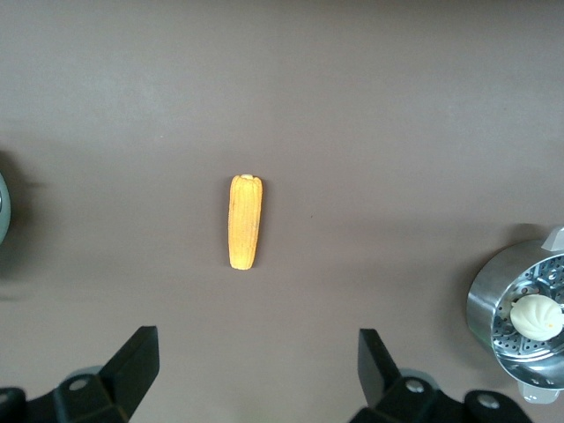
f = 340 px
1. How far off is the white bun at <536, 315> from whoever took this picture?
Around 582 millimeters
2. How far off is point <42, 118> from whoever took this picture?
Around 546 millimeters
3. How far off is point <207, 171> from whoever took this picture?
Around 565 millimeters
4. How far off is point <525, 394> from whoever took this picture?
Around 594 millimeters
5. How far off is point <158, 293> from whoever took this picture?
Around 604 millimeters
6. How far off is point <374, 95> from whoever took this picture?
Around 546 millimeters
